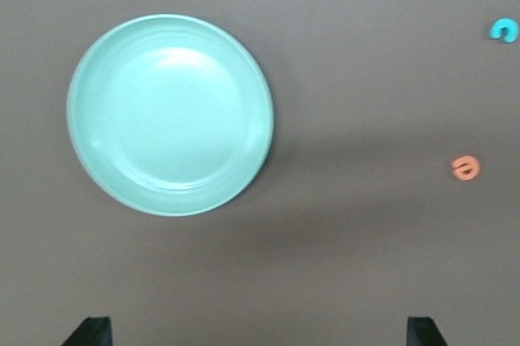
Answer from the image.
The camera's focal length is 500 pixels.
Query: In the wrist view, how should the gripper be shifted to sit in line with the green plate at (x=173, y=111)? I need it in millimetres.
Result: left by 110; up by 61
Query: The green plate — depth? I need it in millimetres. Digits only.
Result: 502
